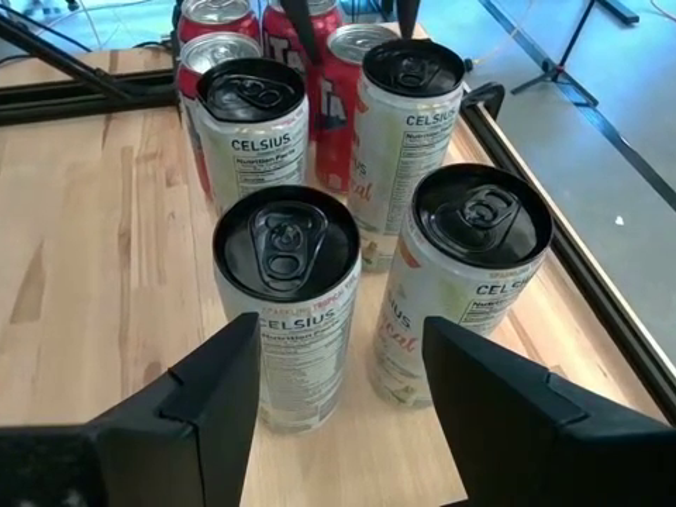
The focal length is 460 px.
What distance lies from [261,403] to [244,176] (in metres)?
0.12

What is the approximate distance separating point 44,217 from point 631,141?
2308mm

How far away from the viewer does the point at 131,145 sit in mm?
637

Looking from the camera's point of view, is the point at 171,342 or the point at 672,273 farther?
the point at 672,273

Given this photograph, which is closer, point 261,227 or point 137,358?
point 261,227

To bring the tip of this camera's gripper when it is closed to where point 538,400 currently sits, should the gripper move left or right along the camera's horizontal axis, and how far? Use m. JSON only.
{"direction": "right", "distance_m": 0.025}

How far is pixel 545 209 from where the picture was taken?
0.19 m

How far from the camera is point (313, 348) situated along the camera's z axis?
181mm

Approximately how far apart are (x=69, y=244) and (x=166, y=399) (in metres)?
0.55

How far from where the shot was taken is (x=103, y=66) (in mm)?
747

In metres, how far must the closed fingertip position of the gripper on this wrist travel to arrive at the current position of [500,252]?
0.09

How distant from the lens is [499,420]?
0.07m

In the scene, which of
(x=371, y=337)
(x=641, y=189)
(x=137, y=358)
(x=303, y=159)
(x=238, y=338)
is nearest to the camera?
(x=238, y=338)

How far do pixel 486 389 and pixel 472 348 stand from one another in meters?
0.01

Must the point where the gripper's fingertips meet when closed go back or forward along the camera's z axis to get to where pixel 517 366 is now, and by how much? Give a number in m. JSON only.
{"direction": "back", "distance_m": 0.031}

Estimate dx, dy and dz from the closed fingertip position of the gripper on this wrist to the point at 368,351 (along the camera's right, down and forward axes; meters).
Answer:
(0.016, 0.048, 0.202)

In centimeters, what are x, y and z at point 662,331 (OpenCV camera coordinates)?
(103.2, 24.9, 150.1)

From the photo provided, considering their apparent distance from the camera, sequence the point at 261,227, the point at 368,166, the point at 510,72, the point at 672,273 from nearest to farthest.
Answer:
1. the point at 261,227
2. the point at 368,166
3. the point at 672,273
4. the point at 510,72

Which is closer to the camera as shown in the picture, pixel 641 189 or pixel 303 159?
pixel 303 159

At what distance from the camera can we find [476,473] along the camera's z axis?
3.22 inches

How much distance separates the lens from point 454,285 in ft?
0.58

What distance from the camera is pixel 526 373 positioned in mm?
76

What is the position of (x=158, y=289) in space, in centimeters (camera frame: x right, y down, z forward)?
(-20.0, 4.0, 49.6)

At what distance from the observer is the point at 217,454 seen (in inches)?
2.58

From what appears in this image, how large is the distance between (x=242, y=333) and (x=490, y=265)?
10.9 cm

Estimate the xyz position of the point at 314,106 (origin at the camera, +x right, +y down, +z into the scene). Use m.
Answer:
(-0.017, -0.107, 0.330)

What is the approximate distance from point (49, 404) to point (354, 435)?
31.4 centimetres
